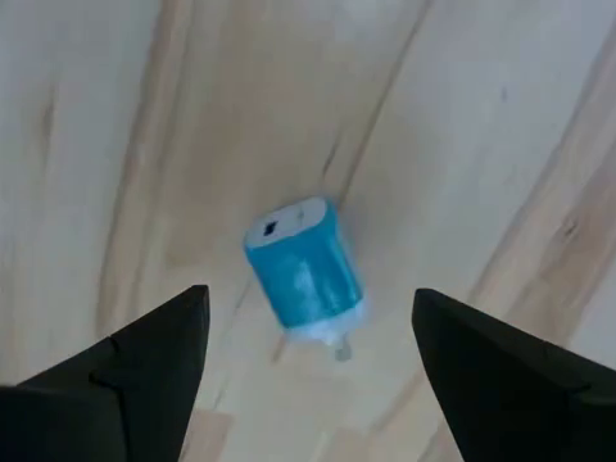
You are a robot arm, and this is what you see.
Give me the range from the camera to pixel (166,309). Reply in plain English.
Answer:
The distance from the camera to pixel (166,309) is 0.086 meters.
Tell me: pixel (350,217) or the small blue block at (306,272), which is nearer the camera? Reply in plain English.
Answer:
Out of pixel (350,217) and the small blue block at (306,272), closest to the camera is the small blue block at (306,272).
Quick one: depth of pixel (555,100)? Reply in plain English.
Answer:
The camera is separated from pixel (555,100) by 0.142 meters.
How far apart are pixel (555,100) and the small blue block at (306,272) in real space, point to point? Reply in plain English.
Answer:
The direct distance between pixel (555,100) and the small blue block at (306,272) works out to 0.100 meters.
